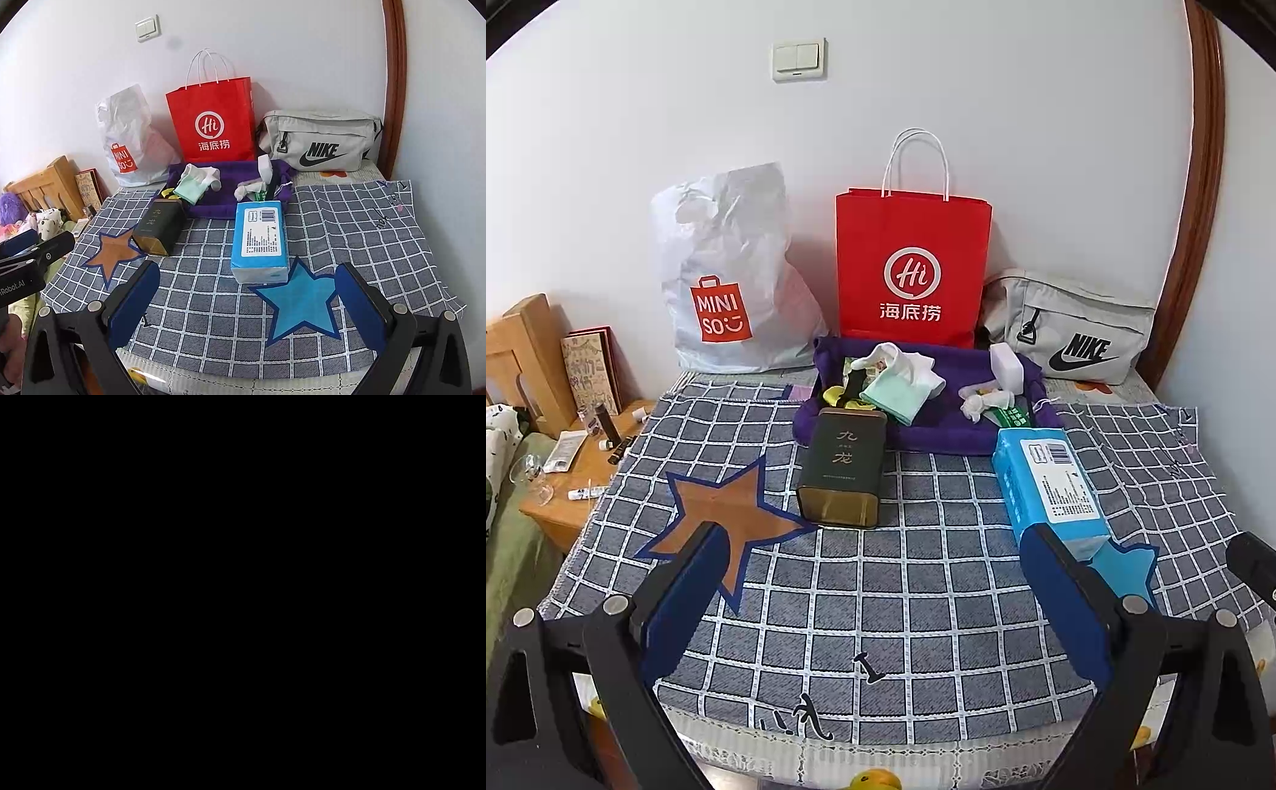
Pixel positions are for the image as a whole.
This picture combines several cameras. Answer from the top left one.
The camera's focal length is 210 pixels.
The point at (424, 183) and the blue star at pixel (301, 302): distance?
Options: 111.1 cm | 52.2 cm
52.2 cm
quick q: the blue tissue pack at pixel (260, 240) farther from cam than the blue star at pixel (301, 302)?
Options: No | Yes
Yes
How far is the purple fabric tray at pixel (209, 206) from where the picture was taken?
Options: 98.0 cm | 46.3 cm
46.3 cm
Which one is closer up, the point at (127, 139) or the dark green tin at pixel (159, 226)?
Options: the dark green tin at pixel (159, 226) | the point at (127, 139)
the dark green tin at pixel (159, 226)
